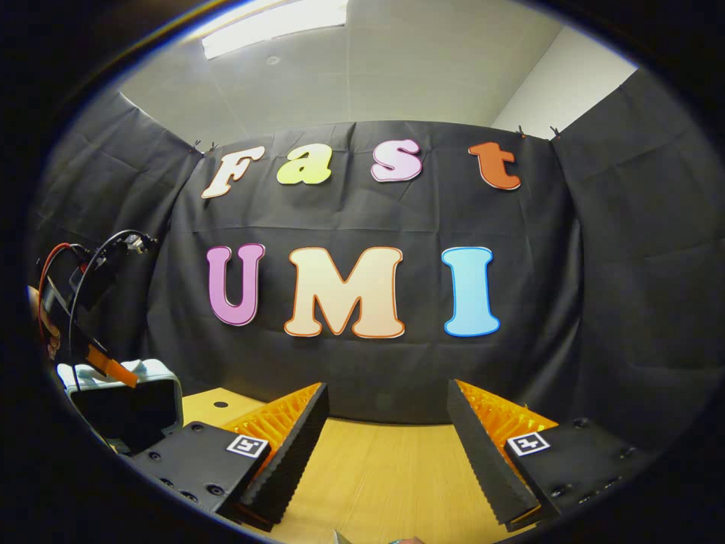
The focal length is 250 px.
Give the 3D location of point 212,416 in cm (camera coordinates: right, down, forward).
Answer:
(-49.0, 49.7, 51.8)

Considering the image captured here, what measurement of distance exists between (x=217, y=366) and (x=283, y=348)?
1.019ft

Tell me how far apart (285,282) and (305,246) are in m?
0.15

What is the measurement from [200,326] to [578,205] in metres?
1.58

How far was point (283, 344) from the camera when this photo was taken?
2.329 ft

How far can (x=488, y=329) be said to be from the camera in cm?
64.2

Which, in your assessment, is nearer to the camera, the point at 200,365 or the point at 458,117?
the point at 200,365

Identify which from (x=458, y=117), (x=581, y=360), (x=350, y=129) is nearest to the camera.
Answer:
(x=581, y=360)

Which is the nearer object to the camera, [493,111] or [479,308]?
[479,308]

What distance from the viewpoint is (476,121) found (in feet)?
6.24

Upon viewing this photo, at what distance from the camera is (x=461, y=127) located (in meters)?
0.86

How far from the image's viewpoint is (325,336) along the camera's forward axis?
2.302ft

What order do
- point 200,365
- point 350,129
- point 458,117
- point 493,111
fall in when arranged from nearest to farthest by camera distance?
point 200,365 → point 350,129 → point 493,111 → point 458,117

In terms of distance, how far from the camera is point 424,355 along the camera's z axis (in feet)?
2.13

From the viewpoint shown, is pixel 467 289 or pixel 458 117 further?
pixel 458 117

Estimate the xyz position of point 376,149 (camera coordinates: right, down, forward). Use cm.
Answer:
(4.3, -56.5, 87.4)

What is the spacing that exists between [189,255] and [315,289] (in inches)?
23.97

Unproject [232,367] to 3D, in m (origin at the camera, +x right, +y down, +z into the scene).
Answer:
(-0.472, 0.372, 0.711)

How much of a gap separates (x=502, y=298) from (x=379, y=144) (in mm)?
813

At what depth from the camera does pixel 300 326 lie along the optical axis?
0.71m

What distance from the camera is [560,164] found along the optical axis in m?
0.74

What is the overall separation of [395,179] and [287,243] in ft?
1.51

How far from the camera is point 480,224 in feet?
2.41
